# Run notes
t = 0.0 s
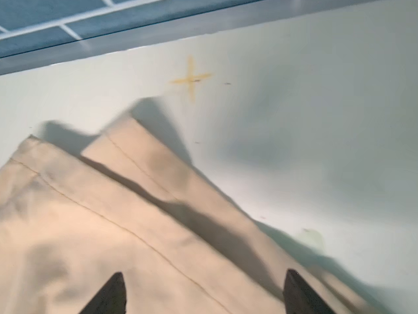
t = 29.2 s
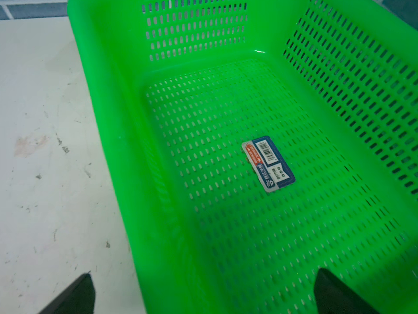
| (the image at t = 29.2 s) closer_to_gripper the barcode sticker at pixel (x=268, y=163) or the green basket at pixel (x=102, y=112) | The green basket |
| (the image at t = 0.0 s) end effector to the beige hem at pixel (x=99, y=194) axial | 78 mm |
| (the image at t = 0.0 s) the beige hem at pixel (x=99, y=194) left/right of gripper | Left |
